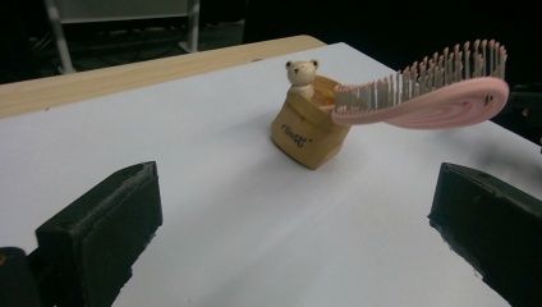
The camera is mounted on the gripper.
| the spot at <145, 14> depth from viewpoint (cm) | 157 |
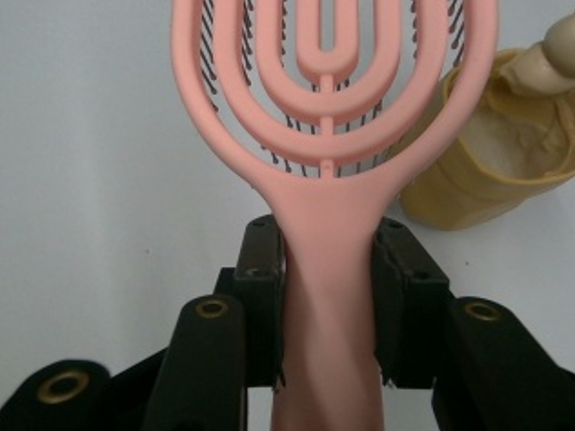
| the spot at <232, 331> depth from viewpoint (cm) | 6 |
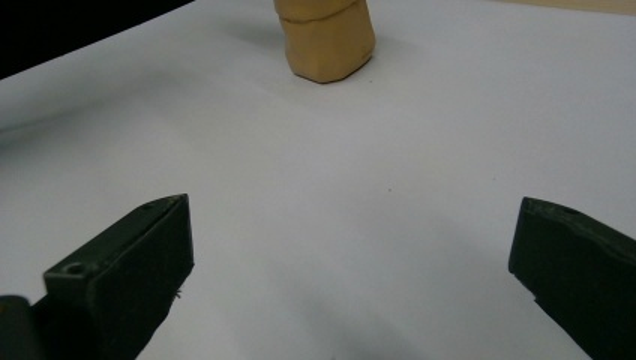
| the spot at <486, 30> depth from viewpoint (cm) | 31 |
